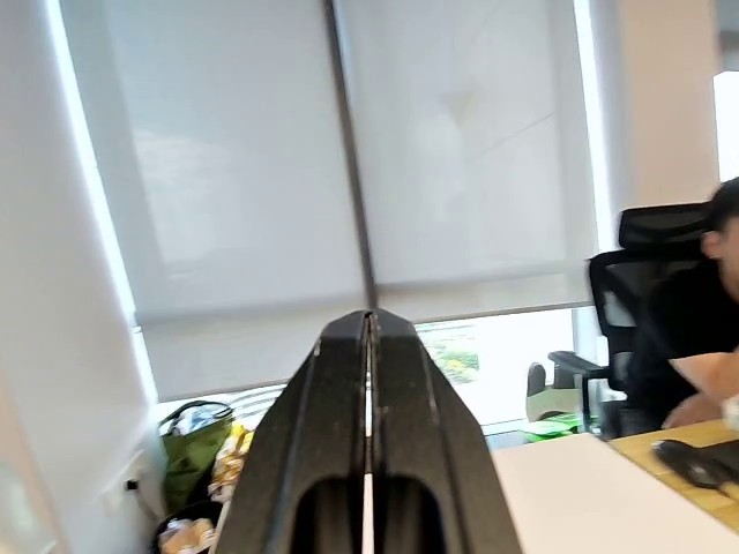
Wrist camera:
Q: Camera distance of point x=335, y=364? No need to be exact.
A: It's 0.07 meters away.
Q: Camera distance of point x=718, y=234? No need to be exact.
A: It's 0.77 meters away.
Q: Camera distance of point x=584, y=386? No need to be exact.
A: It's 1.15 meters away.
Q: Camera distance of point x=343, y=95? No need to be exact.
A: It's 1.37 meters away.
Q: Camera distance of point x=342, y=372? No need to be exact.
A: It's 0.07 meters away.
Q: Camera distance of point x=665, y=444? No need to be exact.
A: It's 0.60 meters away.
